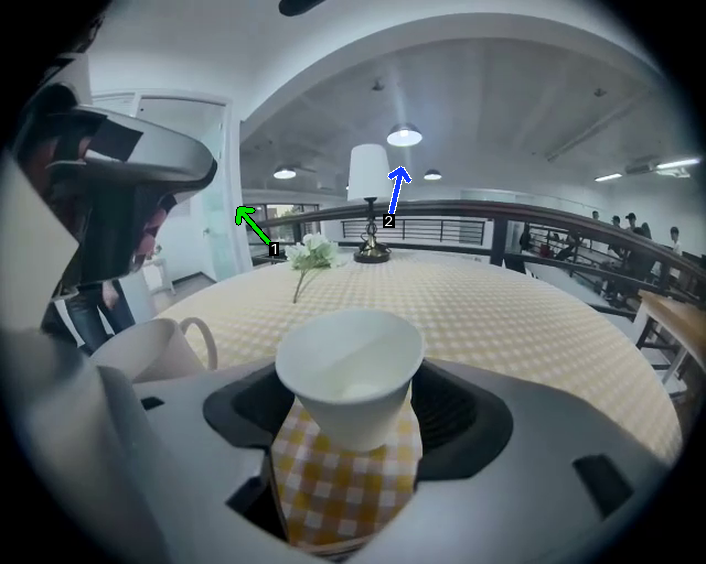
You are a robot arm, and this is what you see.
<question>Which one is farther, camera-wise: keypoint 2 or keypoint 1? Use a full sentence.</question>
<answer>Between keypoint 1 and keypoint 2, the one that lies farther from the camera is keypoint 2.</answer>
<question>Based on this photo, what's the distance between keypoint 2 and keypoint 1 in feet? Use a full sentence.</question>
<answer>The Euclidean distance from keypoint 2 to keypoint 1 measures 14.9 feet.</answer>
